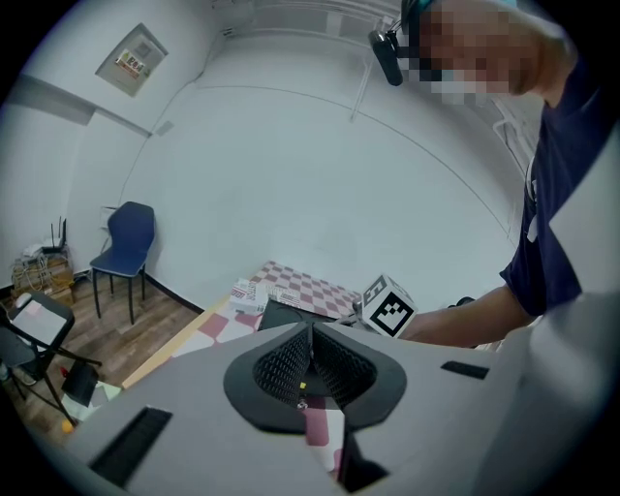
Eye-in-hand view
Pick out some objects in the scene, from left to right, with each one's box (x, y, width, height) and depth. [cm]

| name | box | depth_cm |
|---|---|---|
| white box | [229, 279, 40, 37] | 45.7 |
| white box | [361, 274, 57, 64] | 18.6 |

